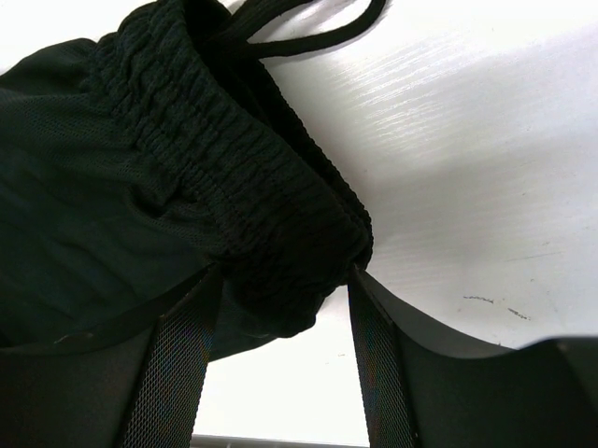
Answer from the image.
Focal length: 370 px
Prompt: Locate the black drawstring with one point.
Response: (320, 42)

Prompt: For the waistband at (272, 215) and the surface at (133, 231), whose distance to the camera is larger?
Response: The surface at (133, 231).

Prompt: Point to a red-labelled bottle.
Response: Can't see any red-labelled bottle.

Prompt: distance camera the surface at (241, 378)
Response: 30.8 cm.

